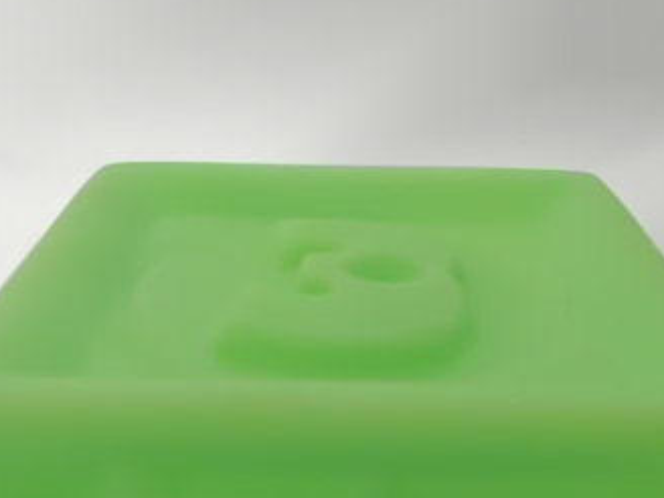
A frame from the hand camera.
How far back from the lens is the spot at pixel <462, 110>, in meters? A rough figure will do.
0.23 meters

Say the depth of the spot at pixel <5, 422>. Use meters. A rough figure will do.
0.07 meters

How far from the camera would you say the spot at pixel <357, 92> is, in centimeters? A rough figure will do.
23 centimeters

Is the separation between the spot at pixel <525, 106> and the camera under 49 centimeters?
yes

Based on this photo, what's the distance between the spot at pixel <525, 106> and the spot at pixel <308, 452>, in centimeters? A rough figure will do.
17 centimeters

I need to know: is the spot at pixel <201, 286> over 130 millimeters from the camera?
no

